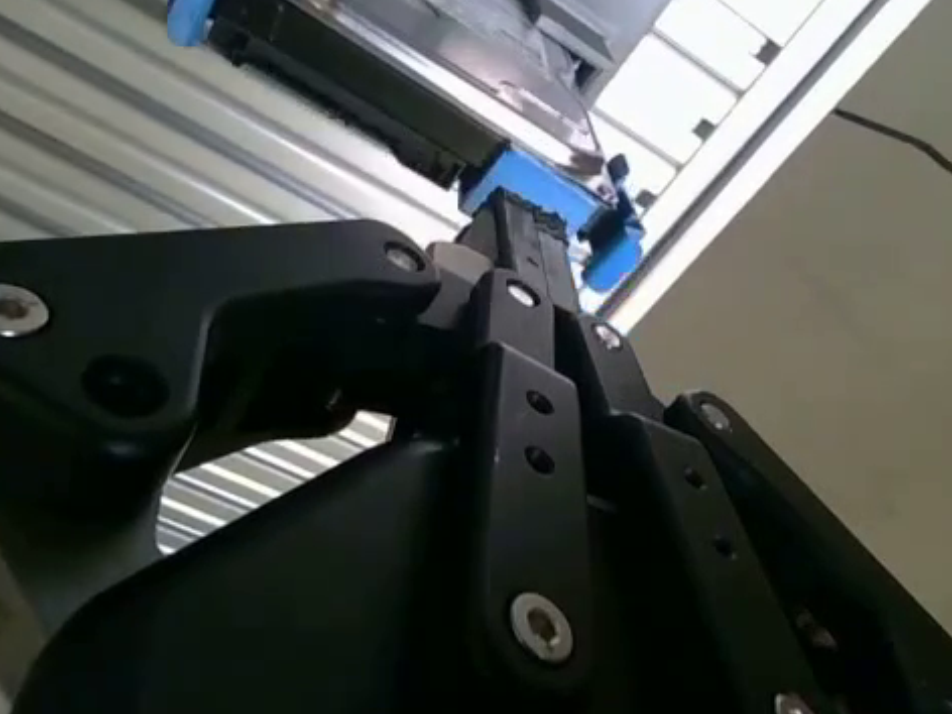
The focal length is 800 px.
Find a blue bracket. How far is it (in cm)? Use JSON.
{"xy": [608, 226], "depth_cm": 18.9}
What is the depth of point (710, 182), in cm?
36.3
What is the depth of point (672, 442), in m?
0.096
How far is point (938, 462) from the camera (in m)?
1.592
